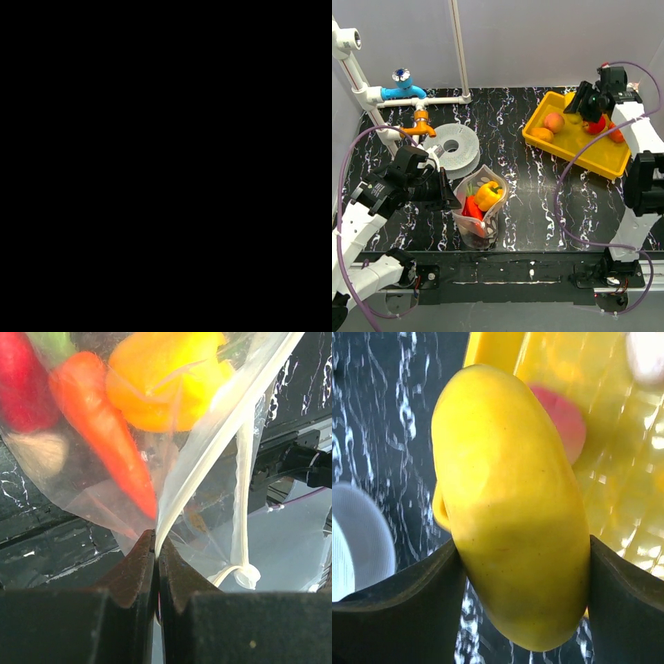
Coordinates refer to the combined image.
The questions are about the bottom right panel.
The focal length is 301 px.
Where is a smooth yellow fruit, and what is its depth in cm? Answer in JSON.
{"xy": [512, 484], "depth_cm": 9.8}
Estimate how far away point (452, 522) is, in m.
0.113
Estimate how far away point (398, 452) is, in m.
0.402
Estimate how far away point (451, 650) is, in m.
0.111
